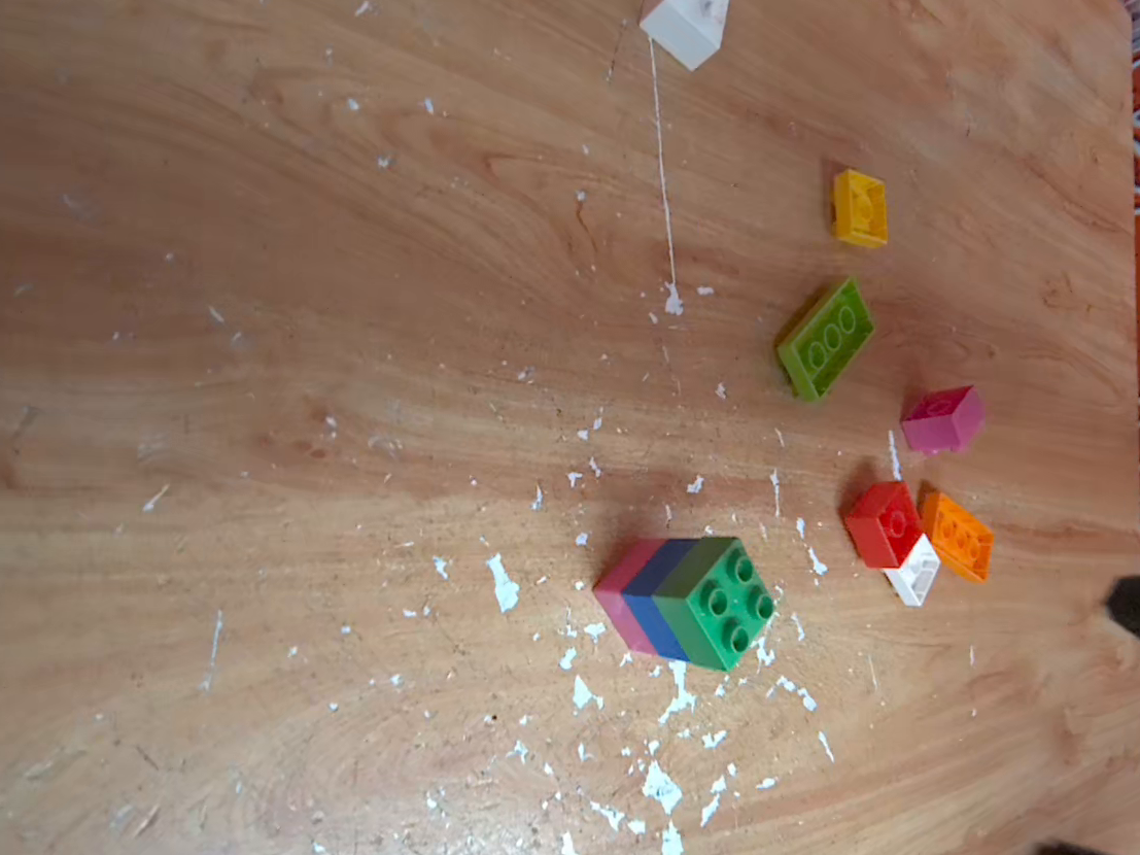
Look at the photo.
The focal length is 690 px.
Q1. Scanning the photo bottom row first and moving up, which gets encountered earlier, the green brick at [718, 578] or the small yellow lego brick at [856, 192]?
A1. The green brick

Q2. Compared with the green brick at [718, 578], does the small yellow lego brick at [856, 192] have more room between it and the photo's bottom edge?
A2. Yes

